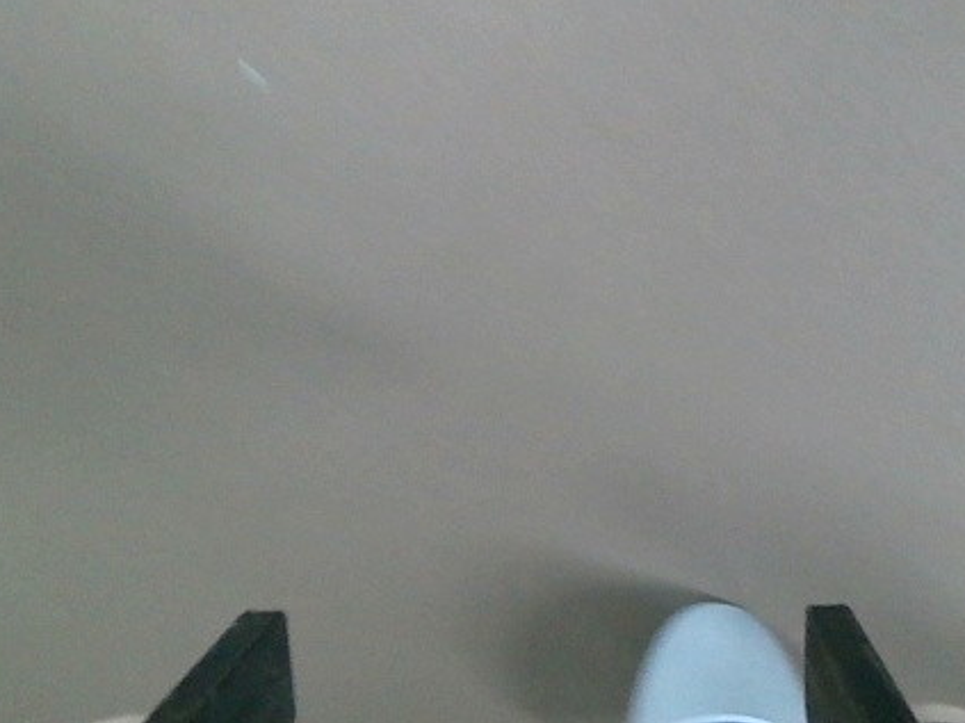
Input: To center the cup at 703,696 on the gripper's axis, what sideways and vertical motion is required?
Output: The sideways and vertical offset from the gripper's axis to the cup at 703,696 is 4.4 cm to the right and 7.7 cm down.
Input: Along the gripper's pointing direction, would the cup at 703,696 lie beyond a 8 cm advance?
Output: Yep
